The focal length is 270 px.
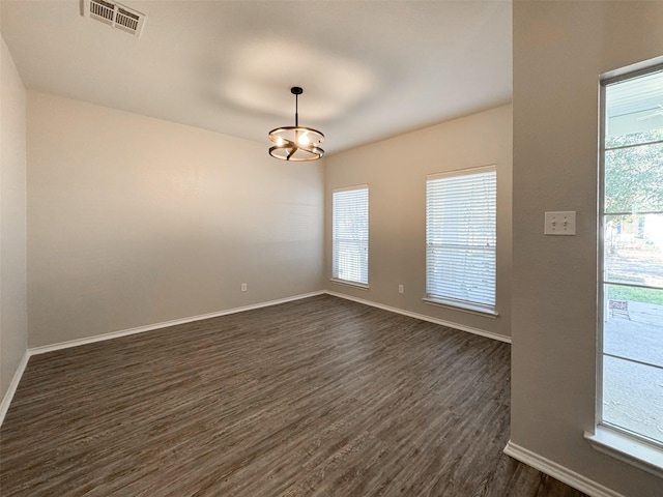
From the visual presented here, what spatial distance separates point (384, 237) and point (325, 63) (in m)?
2.73

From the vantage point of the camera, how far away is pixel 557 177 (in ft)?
4.64

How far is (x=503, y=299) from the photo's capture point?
327cm

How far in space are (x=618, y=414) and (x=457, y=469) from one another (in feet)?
2.74

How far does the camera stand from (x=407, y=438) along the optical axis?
1.73 m

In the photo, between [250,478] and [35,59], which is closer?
[250,478]

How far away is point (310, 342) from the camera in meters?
3.24

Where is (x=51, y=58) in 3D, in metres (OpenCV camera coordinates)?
(-2.39, -1.62, 2.34)

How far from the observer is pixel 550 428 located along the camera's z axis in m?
1.47

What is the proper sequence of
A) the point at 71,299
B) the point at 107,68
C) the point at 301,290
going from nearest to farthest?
the point at 107,68, the point at 71,299, the point at 301,290

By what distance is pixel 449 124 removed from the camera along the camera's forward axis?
3648 millimetres

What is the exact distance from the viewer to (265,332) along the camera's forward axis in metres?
3.53

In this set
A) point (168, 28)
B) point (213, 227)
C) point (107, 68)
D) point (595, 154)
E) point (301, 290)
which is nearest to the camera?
point (595, 154)

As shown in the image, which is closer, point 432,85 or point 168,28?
point 168,28

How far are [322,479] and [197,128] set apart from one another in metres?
4.31

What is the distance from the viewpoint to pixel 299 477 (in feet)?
4.74

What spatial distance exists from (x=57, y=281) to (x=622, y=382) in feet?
15.6

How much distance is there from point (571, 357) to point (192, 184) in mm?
4371

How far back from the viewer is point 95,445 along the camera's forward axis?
168cm

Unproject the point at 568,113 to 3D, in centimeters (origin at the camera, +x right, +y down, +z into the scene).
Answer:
(119, -68, 138)

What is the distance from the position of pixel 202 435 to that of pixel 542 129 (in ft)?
8.82

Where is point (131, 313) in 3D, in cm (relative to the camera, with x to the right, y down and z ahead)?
(-256, 83, 350)
